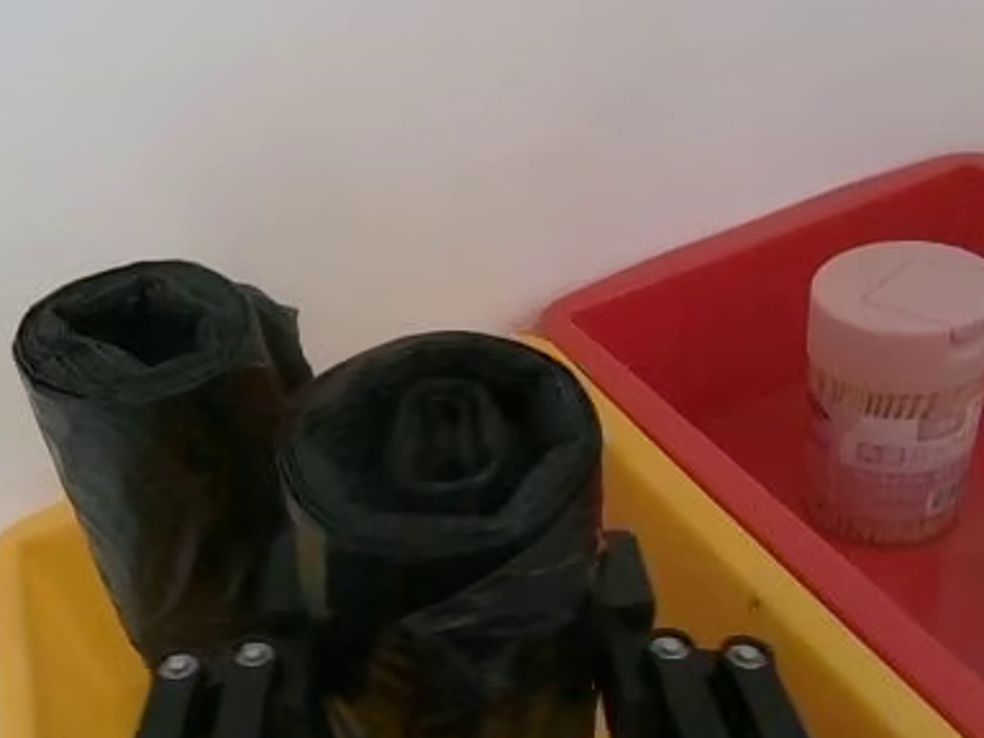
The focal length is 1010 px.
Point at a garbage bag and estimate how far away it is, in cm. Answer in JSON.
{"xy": [162, 370], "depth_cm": 16.5}
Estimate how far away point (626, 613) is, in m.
0.158
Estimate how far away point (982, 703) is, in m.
0.191
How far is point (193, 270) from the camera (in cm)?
18.3
